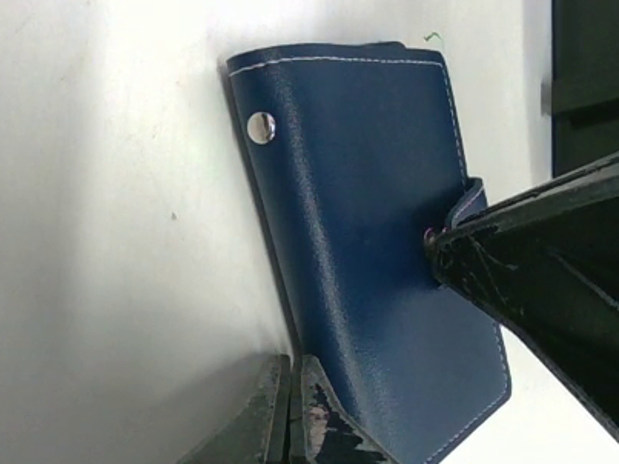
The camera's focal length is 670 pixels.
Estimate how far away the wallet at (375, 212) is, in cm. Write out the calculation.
Physical size ≈ 10.6 cm
Endpoints: (330, 44), (441, 458)
Apparent size = √((441 − 330)² + (458 − 44)²) = 429 px
Depth = focal length × physical size / apparent size = 670 × 10.6 / 429 = 16.6 cm
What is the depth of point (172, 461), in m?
0.132
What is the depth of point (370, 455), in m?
0.090
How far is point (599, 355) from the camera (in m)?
0.134
